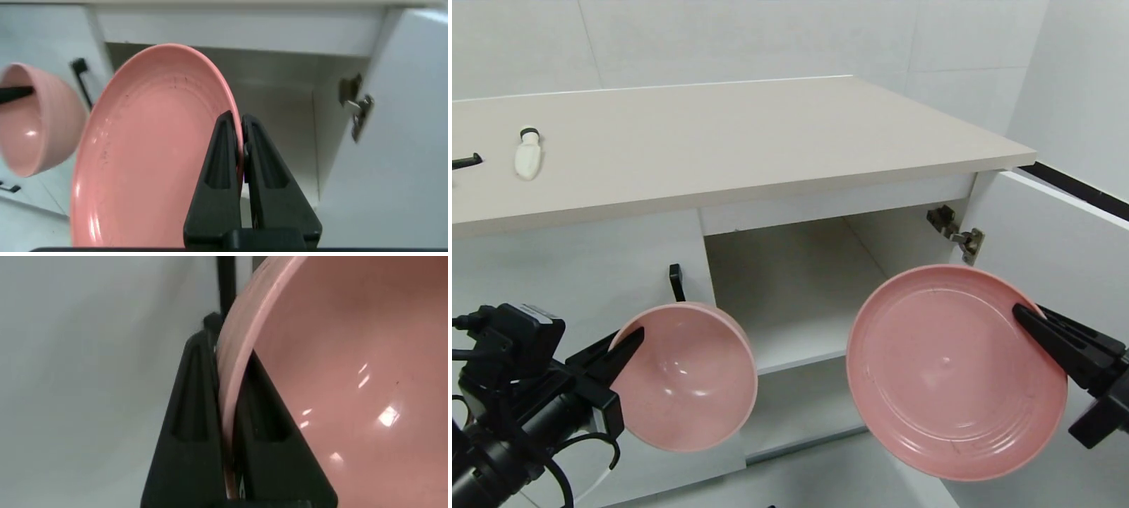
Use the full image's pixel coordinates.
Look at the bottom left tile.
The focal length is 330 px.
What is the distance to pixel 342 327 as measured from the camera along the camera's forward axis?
5.82 inches

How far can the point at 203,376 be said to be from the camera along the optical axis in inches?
3.67

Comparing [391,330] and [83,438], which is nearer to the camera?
[391,330]

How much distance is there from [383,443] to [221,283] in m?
0.114

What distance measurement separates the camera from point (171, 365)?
23.5 centimetres

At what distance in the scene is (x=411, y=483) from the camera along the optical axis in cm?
15.7

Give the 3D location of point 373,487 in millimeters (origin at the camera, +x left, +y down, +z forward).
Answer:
(-66, 47, 158)

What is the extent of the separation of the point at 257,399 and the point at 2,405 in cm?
13.9

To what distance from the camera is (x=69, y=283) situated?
146 millimetres

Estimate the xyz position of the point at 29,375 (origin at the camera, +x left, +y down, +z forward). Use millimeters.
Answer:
(98, -3, 161)

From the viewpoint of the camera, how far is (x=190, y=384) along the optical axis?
0.093m

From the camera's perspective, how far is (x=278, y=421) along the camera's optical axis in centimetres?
8.5

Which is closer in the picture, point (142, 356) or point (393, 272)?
point (393, 272)

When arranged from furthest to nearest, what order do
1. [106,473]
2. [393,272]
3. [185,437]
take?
1. [106,473]
2. [393,272]
3. [185,437]

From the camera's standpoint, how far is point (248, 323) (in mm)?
88

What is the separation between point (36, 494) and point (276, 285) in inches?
8.48

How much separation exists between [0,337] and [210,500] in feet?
0.419
